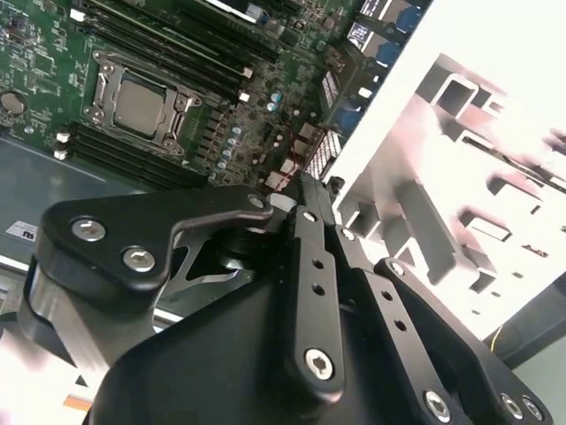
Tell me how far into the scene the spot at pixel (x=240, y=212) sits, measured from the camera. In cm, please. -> ~10.7 cm
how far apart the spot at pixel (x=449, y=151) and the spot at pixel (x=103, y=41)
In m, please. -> ~0.347 m
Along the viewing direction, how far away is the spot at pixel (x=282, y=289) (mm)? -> ~89 mm
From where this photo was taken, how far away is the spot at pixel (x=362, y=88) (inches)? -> ~8.4 in
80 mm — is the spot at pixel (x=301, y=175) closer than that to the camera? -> No
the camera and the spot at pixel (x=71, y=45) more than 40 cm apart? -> No
